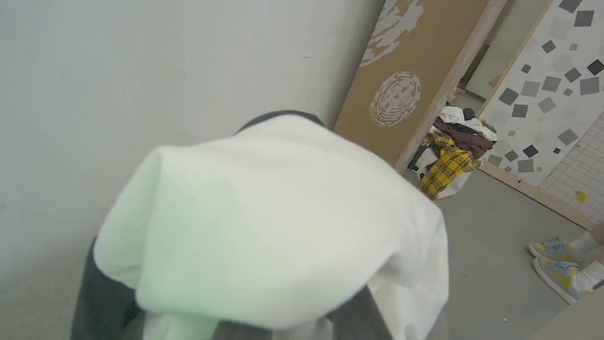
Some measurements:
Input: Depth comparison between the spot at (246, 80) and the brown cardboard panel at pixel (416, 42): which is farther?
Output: The brown cardboard panel at pixel (416, 42) is the more distant one.
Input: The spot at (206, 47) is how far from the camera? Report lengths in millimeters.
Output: Looks like 549 mm.
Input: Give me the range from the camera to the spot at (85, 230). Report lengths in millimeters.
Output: Approximately 581 mm.
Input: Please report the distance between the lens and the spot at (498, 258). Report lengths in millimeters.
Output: About 1505 mm.
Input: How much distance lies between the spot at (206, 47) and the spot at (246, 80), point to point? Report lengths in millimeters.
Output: Close to 137 mm.
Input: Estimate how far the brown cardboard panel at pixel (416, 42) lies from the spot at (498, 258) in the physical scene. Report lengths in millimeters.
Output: Just about 1193 mm.
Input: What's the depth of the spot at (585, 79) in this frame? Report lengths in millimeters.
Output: About 1789 mm from the camera.
